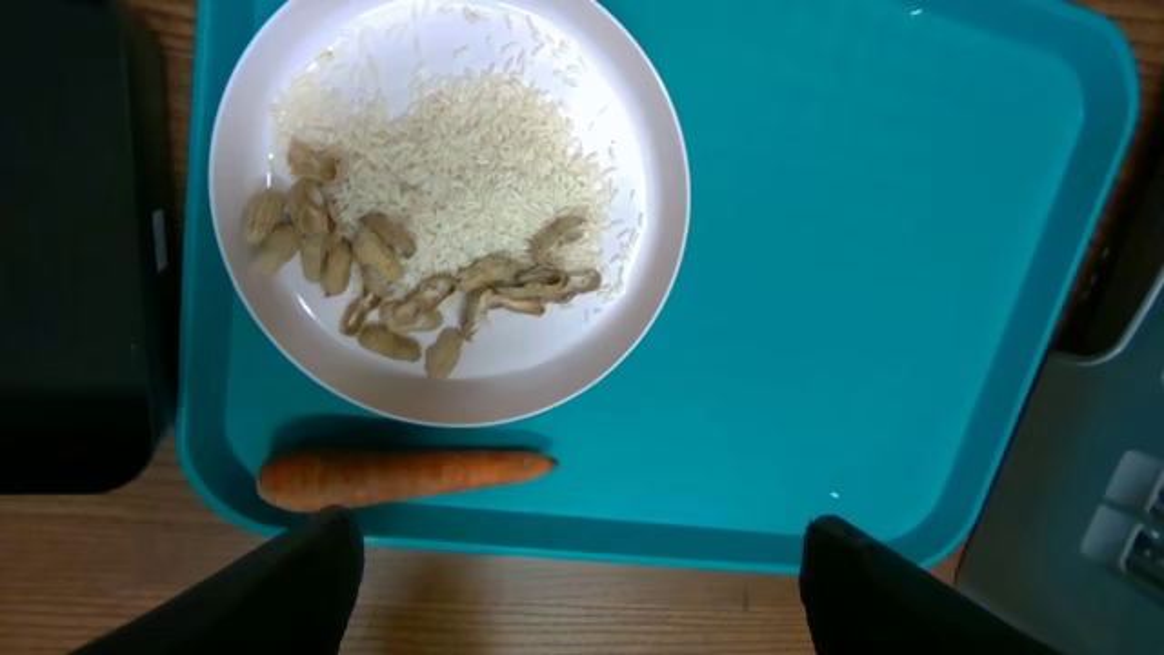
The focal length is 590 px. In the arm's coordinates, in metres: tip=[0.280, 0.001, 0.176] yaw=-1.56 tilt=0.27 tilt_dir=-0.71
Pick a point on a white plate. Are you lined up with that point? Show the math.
White plate: pixel (535, 361)
Where the gripper would land: (510, 310)
Gap right in the image ≈ 0.012 m
Gap up in the image ≈ -0.026 m
Image right, in the arm's axes = (cos(yaw), sin(yaw)) = (cos(-1.56), sin(-1.56)) = (0.011, -1.000)
Image up, in the arm's axes = (-sin(yaw), cos(yaw)) = (1.000, 0.011)
Move = gap right × image right + gap up × image up = 0.012 × (0.011, -1.000) + (-0.026) × (1.000, 0.011) = (-0.026, -0.012) m
Goal = tip + move = (0.280, 0.001) + (-0.026, -0.012) = (0.254, -0.011) m
Length of the move = √((-0.026)² + (-0.012)²) = 0.029 m
Lined up (within 0.02 m)? 0.029 ≥ 0.02, so no
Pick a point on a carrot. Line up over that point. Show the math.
Carrot: pixel (313, 479)
Where the gripper would land: (510, 310)
Gap right in the image ≈ -0.086 m
Gap up in the image ≈ -0.070 m
Image right, in the arm's axes = (cos(yaw), sin(yaw)) = (cos(-1.56), sin(-1.56)) = (0.011, -1.000)
Image up, in the arm's axes = (-sin(yaw), cos(yaw)) = (1.000, 0.011)
Move = gap right × image right + gap up × image up = -0.086 × (0.011, -1.000) + (-0.070) × (1.000, 0.011) = (-0.071, 0.085) m
Goal = tip + move = (0.280, 0.001) + (-0.071, 0.085) = (0.209, 0.086) m
Length of the move = √((-0.071)² + 0.085²) = 0.111 m
Lined up already (within 0.02 m)? 0.111 ≥ 0.02, so no
